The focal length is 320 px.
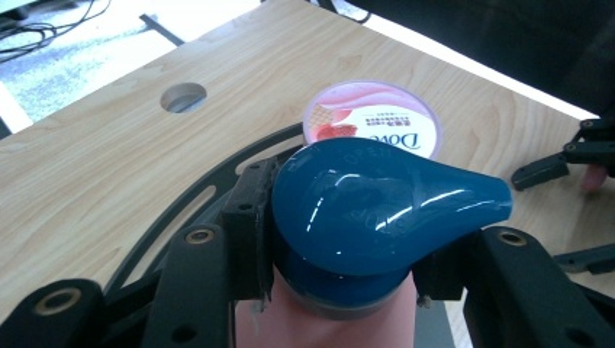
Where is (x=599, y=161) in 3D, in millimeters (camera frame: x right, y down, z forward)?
(223, -10, 239)

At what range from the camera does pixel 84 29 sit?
150.4 centimetres

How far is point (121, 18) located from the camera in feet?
5.148

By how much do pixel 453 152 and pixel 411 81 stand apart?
10.7cm

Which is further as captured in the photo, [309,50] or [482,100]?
[309,50]

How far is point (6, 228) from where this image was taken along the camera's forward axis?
252mm

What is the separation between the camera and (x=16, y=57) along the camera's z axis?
1366 millimetres

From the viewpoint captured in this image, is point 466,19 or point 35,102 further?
point 35,102

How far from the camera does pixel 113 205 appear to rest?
0.264 metres

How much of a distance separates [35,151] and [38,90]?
1282mm

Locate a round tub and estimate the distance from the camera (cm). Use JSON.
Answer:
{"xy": [373, 119], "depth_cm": 22.3}

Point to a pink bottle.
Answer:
(327, 324)

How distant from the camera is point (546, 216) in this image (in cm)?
26.1

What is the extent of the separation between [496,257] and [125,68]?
1.569 meters

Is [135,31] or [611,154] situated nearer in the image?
[611,154]

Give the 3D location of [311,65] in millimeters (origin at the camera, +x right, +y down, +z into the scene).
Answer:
(4, -129, 375)

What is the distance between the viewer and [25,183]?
0.910ft

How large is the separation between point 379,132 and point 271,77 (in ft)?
0.627

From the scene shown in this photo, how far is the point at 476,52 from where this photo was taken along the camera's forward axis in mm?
1122
